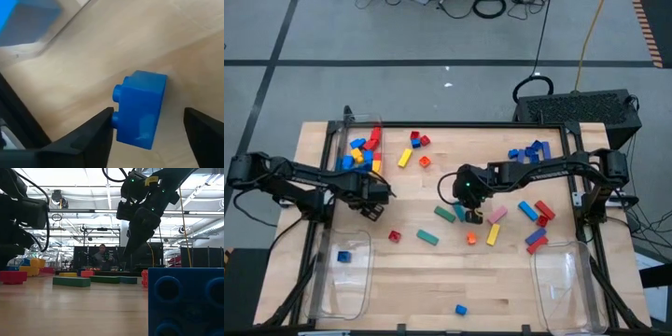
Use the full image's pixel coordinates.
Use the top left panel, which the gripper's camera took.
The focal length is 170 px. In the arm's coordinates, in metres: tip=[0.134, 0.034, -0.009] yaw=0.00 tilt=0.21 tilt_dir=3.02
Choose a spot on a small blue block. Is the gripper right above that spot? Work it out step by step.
Small blue block: pixel (142, 115)
Going straight down, the gripper lands at: (148, 117)
Offset right in the image ≈ 0.000 m
Offset up in the image ≈ 0.015 m
Image right, in the arm's axes = (cos(yaw), sin(yaw)) = (cos(0.00), sin(0.00)) = (1.000, 0.000)
Image up, in the arm's axes = (-sin(yaw), cos(yaw)) = (0.000, 1.000)
Move = offset right × image right + offset up × image up = 0.000 × (1.000, 0.000) + 0.015 × (0.000, 1.000) = (0.000, 0.015) m
Target = tip + move = (0.134, 0.034) + (0.000, 0.015) = (0.134, 0.049) m
Length of the move = √(0.000² + 0.015²) = 0.015 m
Lined up (within 0.02 m)? 0.015 < 0.02, so yes
